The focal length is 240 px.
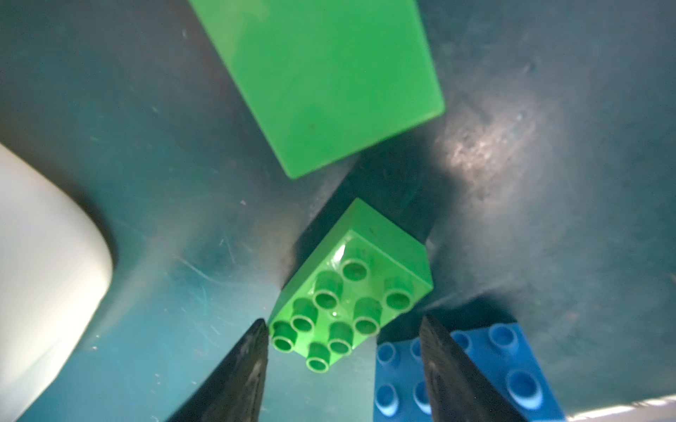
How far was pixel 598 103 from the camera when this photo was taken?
6.2 centimetres

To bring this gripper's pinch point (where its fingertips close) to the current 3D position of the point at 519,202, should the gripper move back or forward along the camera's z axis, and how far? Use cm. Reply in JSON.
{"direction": "back", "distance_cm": 1.8}

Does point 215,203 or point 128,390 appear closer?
point 215,203

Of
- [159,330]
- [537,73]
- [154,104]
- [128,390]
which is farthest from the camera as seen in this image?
[128,390]

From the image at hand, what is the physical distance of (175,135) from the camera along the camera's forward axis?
0.087m

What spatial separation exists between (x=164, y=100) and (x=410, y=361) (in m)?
0.136

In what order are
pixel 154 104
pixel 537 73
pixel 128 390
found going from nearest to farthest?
pixel 537 73 < pixel 154 104 < pixel 128 390

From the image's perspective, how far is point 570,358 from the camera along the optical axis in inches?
3.98

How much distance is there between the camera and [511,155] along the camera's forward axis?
2.78 inches

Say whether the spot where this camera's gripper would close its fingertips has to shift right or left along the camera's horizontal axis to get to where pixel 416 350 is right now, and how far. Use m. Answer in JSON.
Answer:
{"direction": "right", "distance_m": 0.035}

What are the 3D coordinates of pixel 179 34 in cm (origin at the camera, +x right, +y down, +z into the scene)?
(-4.9, -4.5, 7.2)

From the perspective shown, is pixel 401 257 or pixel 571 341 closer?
pixel 401 257

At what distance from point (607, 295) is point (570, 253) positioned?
0.079ft

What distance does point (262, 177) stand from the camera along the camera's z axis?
0.089 m

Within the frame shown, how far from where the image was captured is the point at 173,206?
0.102m

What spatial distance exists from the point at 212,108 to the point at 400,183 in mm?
68

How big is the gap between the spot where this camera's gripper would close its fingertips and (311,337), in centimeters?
1.1

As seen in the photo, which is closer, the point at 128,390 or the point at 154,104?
the point at 154,104

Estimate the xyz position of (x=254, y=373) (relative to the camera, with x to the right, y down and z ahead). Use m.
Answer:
(-0.029, 0.058, 0.081)

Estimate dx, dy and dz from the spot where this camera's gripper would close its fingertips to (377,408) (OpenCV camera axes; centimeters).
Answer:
(1.6, 3.0, 0.1)

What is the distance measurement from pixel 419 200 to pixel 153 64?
0.322 feet

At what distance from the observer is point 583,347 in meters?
0.098

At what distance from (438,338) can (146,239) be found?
0.133 meters

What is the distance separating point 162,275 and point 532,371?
166mm

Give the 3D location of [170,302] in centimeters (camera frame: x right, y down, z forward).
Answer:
(-9.6, 5.8, 13.3)

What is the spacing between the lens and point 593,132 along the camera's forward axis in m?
0.065

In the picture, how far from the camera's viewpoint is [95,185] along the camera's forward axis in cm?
10.4
